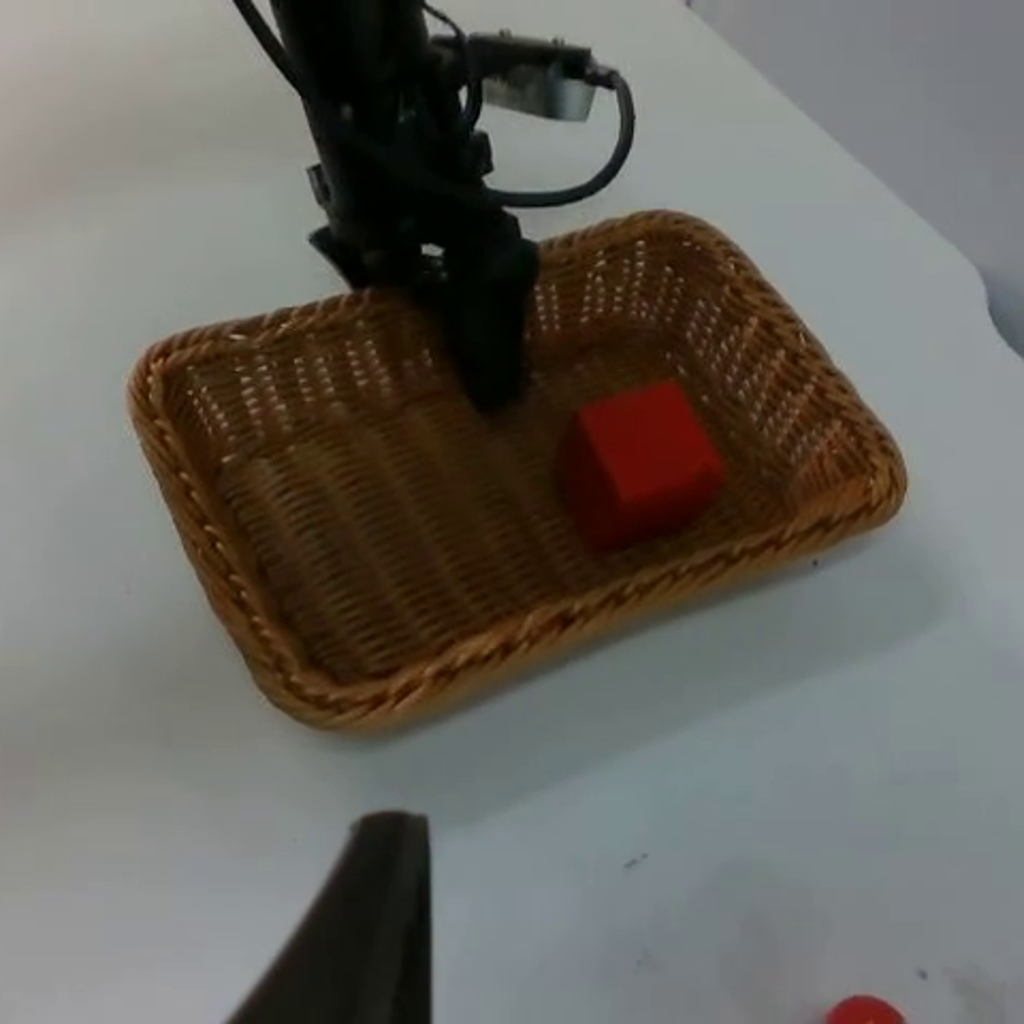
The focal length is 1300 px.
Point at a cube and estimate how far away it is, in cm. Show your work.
Location: (641, 464)
Edges: (562, 494), (710, 438)
Size in pixels = √((710 − 562)² + (494 − 438)²) = 158 px
Actual size ≈ 7.0 cm
Depth = focal length × actual size / size in pixels = 1300 × 7.0 / 158 = 57.6 cm
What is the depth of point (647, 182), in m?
0.741
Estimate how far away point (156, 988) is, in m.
0.461
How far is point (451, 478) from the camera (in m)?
0.589
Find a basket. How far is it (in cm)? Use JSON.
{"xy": [318, 681], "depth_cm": 47.2}
